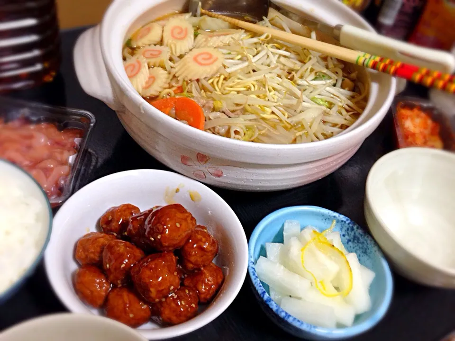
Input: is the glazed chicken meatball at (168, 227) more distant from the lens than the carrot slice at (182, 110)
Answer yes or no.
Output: No.
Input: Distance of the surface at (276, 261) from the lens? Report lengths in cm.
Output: 35.4cm.
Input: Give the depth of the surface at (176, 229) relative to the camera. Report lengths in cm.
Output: 32.9cm.
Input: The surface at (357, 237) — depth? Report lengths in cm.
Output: 36.8cm.
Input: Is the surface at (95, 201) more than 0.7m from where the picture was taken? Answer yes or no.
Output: No.
